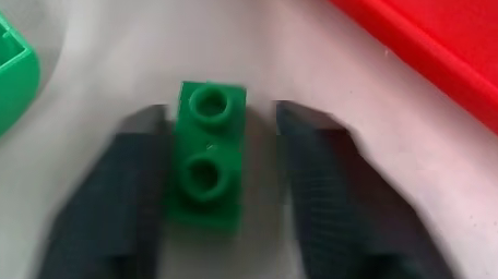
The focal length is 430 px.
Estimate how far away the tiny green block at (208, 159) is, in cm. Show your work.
Physical size ≈ 3.1 cm
Edges: (201, 227), (217, 83)
Size in pixels = √((217 - 201)² + (227 - 83)²) = 145 px
Distance = focal length · physical size / size in pixels = 430 · 3.1 / 145 = 9.2 cm
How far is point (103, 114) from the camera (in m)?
0.11
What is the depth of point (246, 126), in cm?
10.5
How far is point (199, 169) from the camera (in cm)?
9.2
